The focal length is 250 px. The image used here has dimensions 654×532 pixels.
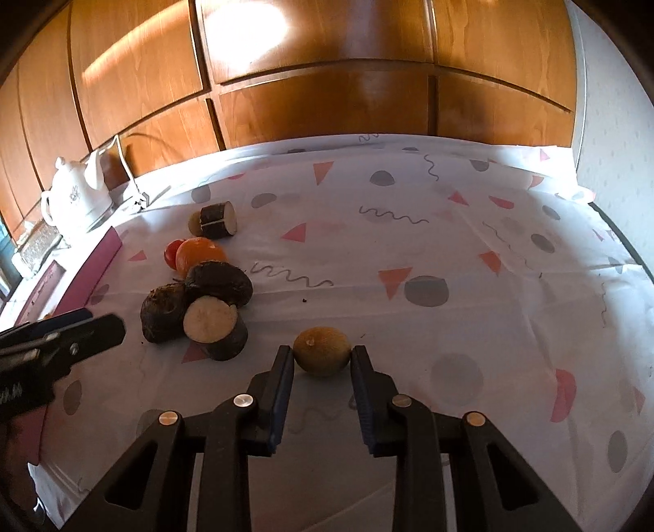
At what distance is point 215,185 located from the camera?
288 mm

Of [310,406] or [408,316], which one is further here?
[408,316]

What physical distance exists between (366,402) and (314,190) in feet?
0.80

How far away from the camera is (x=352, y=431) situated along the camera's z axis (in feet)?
0.33

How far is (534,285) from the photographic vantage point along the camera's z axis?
0.473ft

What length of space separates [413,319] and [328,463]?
0.09 meters

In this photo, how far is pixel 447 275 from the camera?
16.4 cm

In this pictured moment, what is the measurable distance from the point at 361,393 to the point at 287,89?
0.44 meters

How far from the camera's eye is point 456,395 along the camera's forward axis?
0.10m

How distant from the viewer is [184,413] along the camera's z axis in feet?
0.36

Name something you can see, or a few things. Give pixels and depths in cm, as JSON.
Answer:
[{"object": "patterned desk", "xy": [449, 228], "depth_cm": 20.4}, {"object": "yellowish-brown fruit", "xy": [322, 350], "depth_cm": 11.2}]

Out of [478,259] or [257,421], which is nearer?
[257,421]

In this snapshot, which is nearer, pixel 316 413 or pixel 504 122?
pixel 316 413

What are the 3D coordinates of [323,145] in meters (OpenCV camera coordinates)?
(0.003, -0.235, 0.374)

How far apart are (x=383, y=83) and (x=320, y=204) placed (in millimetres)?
274

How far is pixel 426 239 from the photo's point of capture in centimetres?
19.6

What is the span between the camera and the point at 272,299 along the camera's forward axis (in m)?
0.17

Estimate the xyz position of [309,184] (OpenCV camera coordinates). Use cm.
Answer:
(-1.5, -11.9, 27.9)
